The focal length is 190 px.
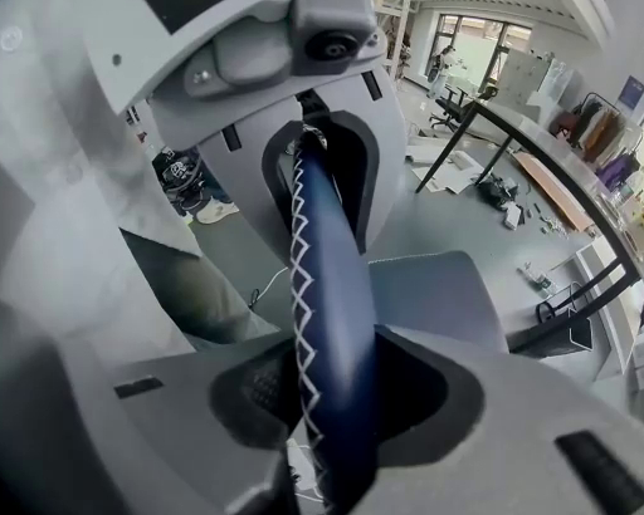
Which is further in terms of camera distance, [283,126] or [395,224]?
[395,224]

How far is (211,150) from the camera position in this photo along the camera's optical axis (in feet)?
0.281

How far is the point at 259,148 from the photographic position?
91 millimetres

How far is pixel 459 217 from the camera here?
1.106 m

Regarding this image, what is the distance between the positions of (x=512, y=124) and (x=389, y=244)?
872 mm

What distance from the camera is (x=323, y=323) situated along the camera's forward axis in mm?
66

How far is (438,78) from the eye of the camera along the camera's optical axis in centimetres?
306.3

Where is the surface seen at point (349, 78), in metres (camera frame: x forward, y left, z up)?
(0.074, -0.012, 0.095)

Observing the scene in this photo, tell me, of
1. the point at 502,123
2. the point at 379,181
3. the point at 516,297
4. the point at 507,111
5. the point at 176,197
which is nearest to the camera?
the point at 379,181

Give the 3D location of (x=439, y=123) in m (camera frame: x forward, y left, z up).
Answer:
(2.433, -2.046, 2.354)

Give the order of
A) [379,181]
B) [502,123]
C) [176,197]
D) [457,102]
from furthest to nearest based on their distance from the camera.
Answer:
[457,102], [176,197], [502,123], [379,181]

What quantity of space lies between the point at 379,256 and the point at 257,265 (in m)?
0.663

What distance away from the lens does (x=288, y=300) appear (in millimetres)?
920

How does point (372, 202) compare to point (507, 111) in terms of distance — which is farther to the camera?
point (507, 111)

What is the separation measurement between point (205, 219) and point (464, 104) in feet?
12.585

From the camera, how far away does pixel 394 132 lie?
91 millimetres

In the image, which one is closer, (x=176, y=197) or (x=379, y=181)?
(x=379, y=181)

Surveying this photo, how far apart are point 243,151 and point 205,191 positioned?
1405mm

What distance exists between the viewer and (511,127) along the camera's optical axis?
0.438 metres

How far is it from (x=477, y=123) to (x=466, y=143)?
141.5 cm

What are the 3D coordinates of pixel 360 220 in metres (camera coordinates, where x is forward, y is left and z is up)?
(0.120, -0.025, 0.024)

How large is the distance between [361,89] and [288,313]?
91.1 centimetres

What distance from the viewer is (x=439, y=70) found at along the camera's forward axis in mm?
2936
